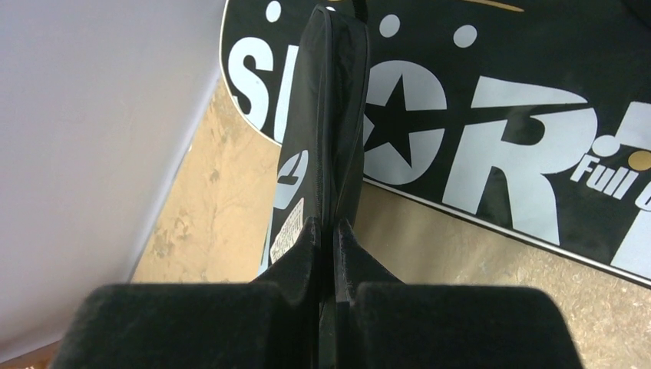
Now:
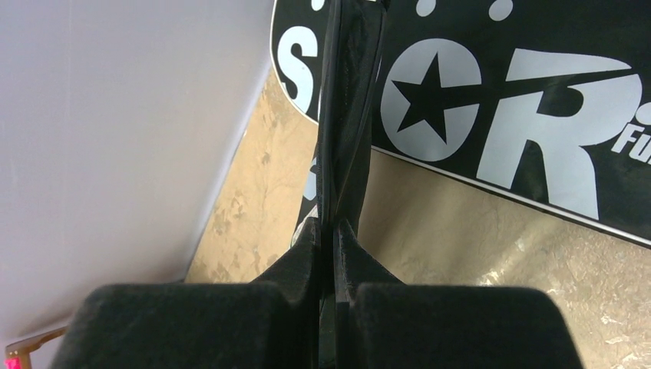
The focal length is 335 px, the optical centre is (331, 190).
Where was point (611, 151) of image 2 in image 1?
[570, 180]
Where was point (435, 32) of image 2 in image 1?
[399, 54]
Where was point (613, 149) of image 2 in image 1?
[572, 178]
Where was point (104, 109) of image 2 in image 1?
[15, 121]
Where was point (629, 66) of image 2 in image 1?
[585, 100]
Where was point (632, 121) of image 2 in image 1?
[589, 152]
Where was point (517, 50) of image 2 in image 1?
[481, 78]
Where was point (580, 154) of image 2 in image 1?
[542, 181]
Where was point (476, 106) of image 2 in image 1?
[441, 131]
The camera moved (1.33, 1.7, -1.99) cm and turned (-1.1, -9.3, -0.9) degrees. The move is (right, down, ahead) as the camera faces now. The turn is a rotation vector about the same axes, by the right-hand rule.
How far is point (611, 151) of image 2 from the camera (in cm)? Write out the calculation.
In image 1: (570, 180)
Lens distortion: small
Without the rotation = (570, 180) rotated by (1.1, 9.3, 0.9) degrees = (664, 176)
Shift in x = 664 - 611 = 53 px
Pixels from centre = 664 - 331 = 333 px
Depth = (focal length · move right - pixels from centre · move ahead) / shift = (335 · 1.33 - 333 · (-1.99)) / 53 = (445.55 - (-662.67)) / 53 = 1108.22 / 53 = 20.9 cm
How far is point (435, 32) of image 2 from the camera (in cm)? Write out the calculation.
In image 1: (399, 54)
Lens distortion: small
Without the rotation = (399, 54) rotated by (1.1, 9.3, 0.9) degrees = (461, 41)
Shift in x = 461 - 435 = 26 px
Pixels from centre = 461 - 331 = 130 px
Depth = (focal length · move right - pixels from centre · move ahead) / shift = (335 · 1.33 - 130 · (-1.99)) / 26 = (445.55 - (-258.7)) / 26 = 704.25 / 26 = 27.1 cm
